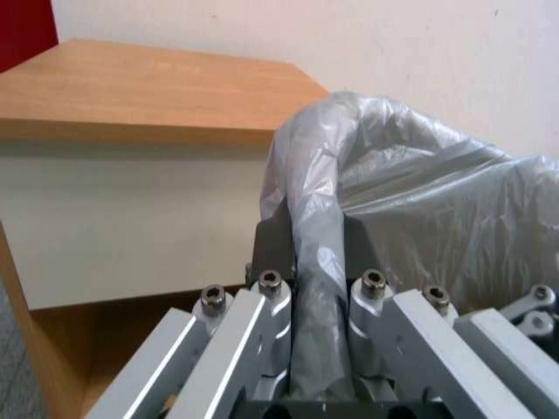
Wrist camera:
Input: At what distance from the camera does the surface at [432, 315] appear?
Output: approx. 74 millimetres
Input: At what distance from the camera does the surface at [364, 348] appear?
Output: approx. 91 millimetres
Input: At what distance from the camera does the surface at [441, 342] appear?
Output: approx. 66 millimetres
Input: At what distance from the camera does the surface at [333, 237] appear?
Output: approx. 103 millimetres
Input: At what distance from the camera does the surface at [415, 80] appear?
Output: approx. 741 millimetres
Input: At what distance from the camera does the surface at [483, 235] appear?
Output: approx. 162 millimetres
